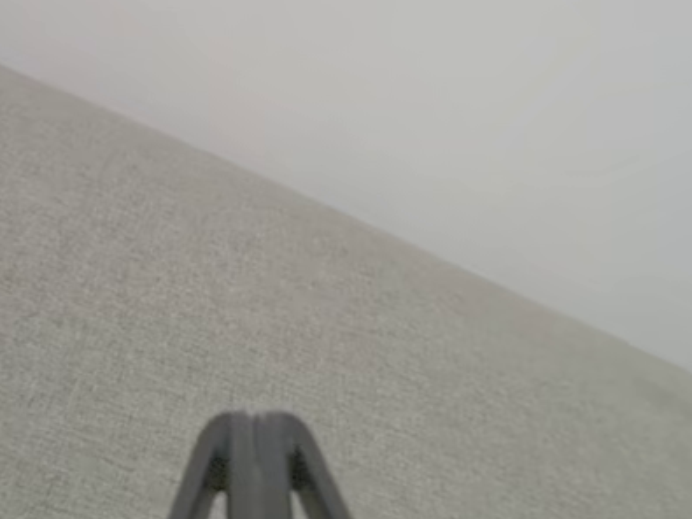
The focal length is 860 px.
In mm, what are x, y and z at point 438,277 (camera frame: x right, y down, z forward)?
(48, 9, 454)

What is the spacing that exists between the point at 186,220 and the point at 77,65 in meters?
0.29

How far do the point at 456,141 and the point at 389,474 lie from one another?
0.41 metres

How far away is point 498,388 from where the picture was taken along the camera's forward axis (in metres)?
0.38

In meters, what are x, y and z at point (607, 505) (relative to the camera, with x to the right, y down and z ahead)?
(0.101, 0.095, 0.341)

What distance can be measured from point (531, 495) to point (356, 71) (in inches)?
15.49

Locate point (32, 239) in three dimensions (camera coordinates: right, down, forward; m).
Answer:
(-0.121, -0.009, 0.325)

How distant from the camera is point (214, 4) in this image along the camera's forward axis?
0.61 metres

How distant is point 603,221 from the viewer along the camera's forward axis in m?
0.71

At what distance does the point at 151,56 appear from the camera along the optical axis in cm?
62.7

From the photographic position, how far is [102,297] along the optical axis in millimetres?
313

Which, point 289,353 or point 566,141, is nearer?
point 289,353

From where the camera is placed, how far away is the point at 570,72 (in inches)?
25.71

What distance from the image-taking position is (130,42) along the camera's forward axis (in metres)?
0.62

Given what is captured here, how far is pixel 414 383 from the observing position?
0.35 metres

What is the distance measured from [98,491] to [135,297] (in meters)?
0.10

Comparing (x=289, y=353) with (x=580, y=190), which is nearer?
(x=289, y=353)

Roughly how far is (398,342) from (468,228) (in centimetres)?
34.3

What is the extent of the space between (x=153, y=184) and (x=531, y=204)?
1.229ft

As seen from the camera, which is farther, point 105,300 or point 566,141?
point 566,141

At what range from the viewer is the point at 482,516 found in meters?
0.30
